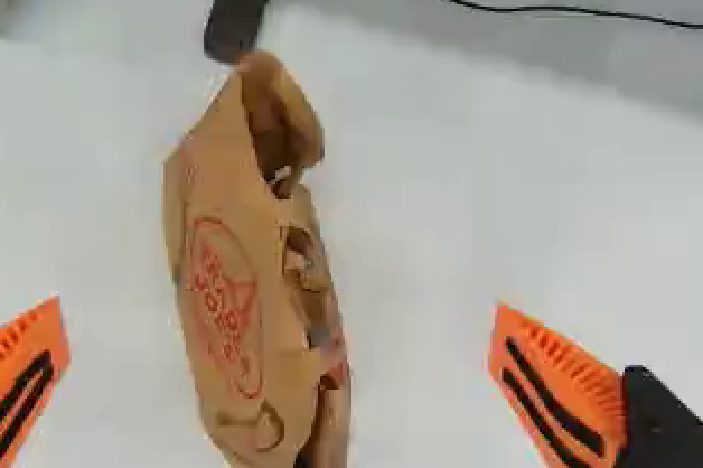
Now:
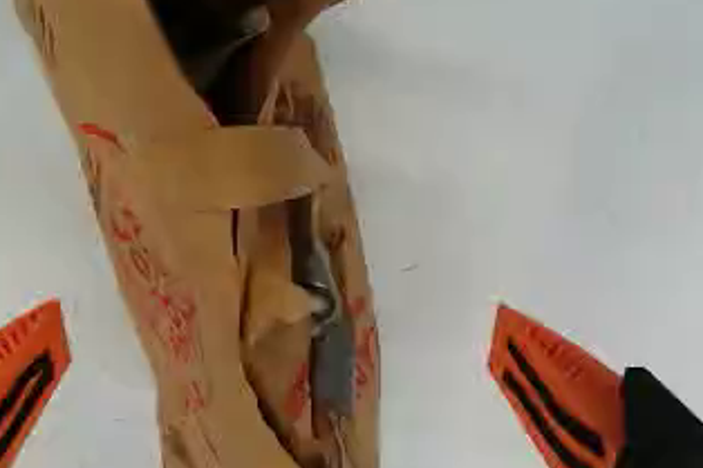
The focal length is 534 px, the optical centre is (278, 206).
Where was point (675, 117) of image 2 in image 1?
[531, 241]
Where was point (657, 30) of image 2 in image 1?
[512, 190]
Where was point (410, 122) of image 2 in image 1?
[370, 240]
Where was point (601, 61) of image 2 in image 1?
[481, 207]
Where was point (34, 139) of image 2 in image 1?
[140, 245]
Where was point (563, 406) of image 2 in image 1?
on the gripper
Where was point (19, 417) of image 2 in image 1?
on the gripper
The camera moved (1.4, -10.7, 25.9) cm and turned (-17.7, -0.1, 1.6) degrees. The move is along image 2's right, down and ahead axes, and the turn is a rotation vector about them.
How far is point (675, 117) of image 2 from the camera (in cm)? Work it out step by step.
Match in image 1: (531, 241)
Lens distortion: small
With the camera's turn undone = (531, 241) rotated by (17.7, 0.1, -1.6) degrees = (538, 66)
Disparity in x = 538 - 675 = -137 px
Pixels from centre = 538 - 278 = 260 px
Depth = (focal length * move right - pixels from centre * move ahead) / disparity = (534 * 1.4 - 260 * 25.9) / (-137) = (747.6 - 6734) / (-137) = -5986.4 / (-137) = 43.7 cm
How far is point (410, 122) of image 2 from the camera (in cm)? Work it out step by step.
Match in image 1: (370, 240)
Lens distortion: small
With the camera's turn undone = (370, 240) rotated by (17.7, 0.1, -1.6) degrees = (372, 70)
Disparity in y = 70 - 122 = -52 px
Pixels from centre = 70 - 206 = -136 px
Depth = (focal length * move down - pixels from centre * move ahead) / disparity = (534 * (-10.7) - (-136) * 25.9) / (-52) = (-5713.8 - (-3522.4)) / (-52) = -2191.4 / (-52) = 42.1 cm
